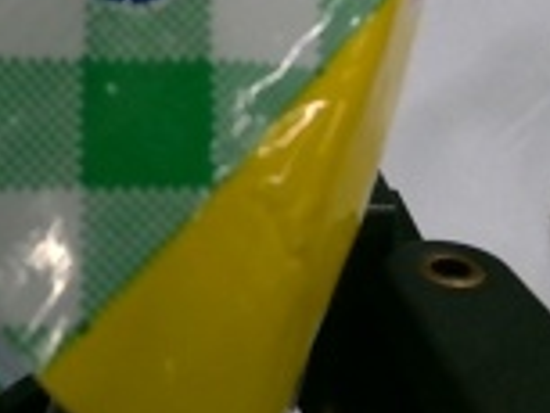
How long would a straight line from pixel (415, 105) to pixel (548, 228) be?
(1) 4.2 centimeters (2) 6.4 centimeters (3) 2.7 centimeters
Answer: 2
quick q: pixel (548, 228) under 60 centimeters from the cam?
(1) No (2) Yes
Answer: 2
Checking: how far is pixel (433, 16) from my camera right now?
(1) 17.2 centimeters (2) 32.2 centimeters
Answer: 2
